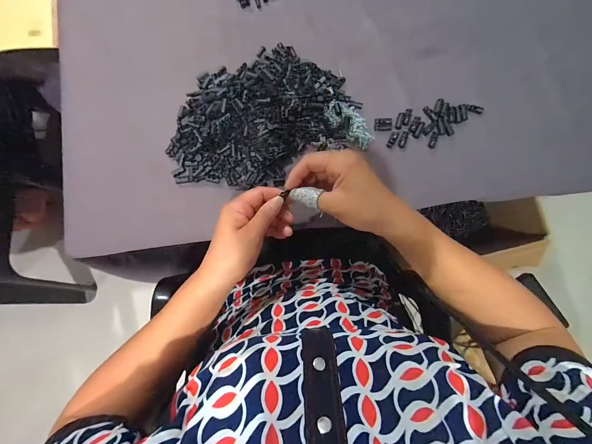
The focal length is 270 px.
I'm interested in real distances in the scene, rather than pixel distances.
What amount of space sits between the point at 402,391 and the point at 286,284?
21.6 cm

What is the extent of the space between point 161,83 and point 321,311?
0.51m

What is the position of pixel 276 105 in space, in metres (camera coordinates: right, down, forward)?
(-0.027, -0.167, 0.388)

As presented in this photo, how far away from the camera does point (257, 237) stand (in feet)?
0.98

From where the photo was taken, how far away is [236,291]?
0.42 m

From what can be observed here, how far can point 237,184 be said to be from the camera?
1.252 feet

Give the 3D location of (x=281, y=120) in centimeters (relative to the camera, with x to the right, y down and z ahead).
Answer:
(-2.0, -14.5, 38.7)

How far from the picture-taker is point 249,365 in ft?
0.74

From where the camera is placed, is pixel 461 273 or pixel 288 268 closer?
pixel 461 273

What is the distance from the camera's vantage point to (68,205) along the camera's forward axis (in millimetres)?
381

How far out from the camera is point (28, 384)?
3.043ft

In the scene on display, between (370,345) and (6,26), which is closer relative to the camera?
(370,345)

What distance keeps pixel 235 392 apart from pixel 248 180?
0.26m

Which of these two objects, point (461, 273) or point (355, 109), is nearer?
point (461, 273)

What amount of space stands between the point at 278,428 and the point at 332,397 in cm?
4.6

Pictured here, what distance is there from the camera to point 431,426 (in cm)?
19.7

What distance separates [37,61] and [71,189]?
41.6cm

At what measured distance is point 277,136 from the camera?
1.266ft

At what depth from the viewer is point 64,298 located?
0.81m

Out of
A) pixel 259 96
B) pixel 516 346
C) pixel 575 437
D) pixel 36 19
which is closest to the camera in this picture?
pixel 575 437

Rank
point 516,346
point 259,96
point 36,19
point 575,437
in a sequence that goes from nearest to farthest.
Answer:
point 575,437, point 516,346, point 259,96, point 36,19

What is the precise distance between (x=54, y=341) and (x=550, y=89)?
5.031ft

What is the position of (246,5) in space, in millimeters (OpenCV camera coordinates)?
(-78, -342, 429)
